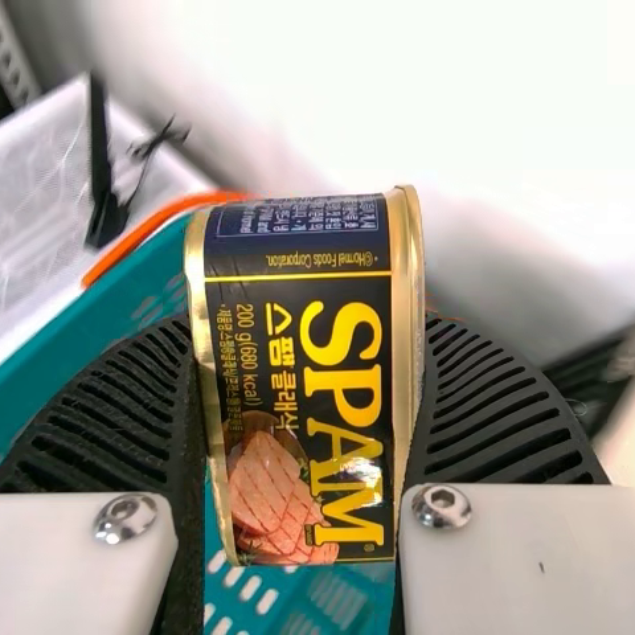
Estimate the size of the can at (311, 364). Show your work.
Real size ≈ 8.6 cm
Edges: (300, 197), (324, 563)
Size in the image = √((324 − 300)² + (563 − 197)²) = 367 px
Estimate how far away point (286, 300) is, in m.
0.106
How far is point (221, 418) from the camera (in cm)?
11.2
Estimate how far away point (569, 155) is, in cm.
34.8
